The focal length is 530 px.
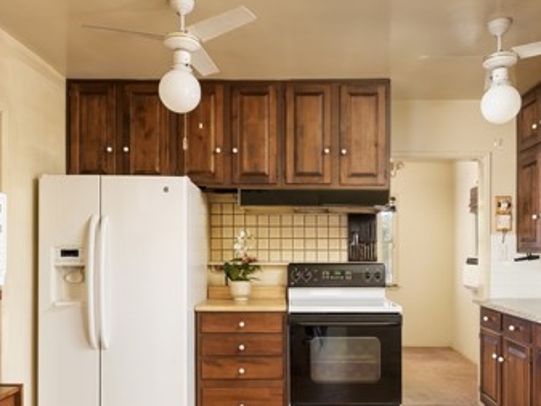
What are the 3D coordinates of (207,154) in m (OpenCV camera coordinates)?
(-0.43, -0.32, 3.68)

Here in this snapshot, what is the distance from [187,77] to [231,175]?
133 cm

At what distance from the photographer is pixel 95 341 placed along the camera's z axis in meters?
3.10

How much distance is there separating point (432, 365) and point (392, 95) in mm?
3174

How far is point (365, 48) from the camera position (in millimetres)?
3164

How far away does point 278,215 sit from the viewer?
4.15 meters

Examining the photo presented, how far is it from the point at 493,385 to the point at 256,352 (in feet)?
5.72

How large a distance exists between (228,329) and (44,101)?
1.87 metres

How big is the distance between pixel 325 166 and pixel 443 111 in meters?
1.23

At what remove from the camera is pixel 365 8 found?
104 inches

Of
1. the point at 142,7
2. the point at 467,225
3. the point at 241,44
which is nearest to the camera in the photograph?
the point at 142,7

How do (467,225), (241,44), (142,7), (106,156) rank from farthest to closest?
(467,225) → (106,156) → (241,44) → (142,7)

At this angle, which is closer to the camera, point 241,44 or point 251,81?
point 241,44

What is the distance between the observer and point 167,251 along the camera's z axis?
10.4 ft

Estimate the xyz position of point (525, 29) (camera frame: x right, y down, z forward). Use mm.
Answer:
(1328, -894, 2813)

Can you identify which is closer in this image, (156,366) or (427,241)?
(156,366)

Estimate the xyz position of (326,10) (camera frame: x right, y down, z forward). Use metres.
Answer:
(0.28, -0.94, 2.67)

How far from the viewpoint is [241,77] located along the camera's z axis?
3700mm

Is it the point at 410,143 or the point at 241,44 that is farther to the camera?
the point at 410,143

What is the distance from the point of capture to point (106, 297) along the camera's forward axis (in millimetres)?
3117

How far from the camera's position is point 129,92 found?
3.71m

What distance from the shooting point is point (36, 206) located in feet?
10.8

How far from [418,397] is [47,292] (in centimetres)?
313
